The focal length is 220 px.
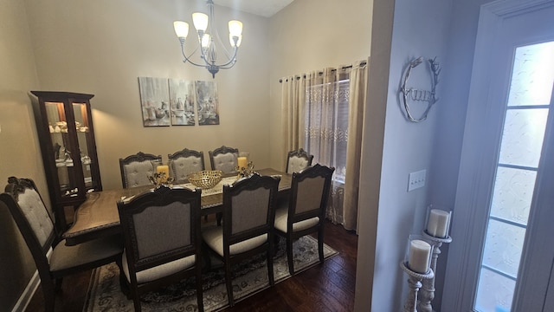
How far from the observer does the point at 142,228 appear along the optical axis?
4.55 ft

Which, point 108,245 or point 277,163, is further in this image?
point 277,163

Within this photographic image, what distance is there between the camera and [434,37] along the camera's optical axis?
52.0 inches

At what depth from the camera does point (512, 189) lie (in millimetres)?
1271

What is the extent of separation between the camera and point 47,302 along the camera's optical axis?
1.50 m

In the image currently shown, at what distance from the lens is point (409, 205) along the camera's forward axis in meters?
1.44

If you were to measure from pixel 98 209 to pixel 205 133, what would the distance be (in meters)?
2.10

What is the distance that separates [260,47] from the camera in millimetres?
4051

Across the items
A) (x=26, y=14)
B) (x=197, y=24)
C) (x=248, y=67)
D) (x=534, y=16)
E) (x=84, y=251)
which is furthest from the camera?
(x=248, y=67)

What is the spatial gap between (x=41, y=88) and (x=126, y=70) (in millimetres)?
916

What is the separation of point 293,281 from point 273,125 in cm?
290

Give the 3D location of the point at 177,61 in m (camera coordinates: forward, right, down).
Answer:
(3.36, -1.52, -1.43)

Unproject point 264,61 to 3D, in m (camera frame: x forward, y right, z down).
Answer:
(4.14, -0.24, -1.76)

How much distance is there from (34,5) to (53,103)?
3.82 feet

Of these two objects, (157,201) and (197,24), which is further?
(197,24)

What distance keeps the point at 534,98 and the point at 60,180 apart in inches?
162

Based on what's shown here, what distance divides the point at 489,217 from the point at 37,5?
15.3 ft

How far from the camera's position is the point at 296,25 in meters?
3.51

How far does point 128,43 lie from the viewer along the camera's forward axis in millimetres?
3027

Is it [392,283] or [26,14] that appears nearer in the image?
[392,283]

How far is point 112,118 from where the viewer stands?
303 cm

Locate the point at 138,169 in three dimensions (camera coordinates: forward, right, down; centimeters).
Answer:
(265, -167, 16)

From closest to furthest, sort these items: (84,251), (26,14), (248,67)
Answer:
(84,251)
(26,14)
(248,67)
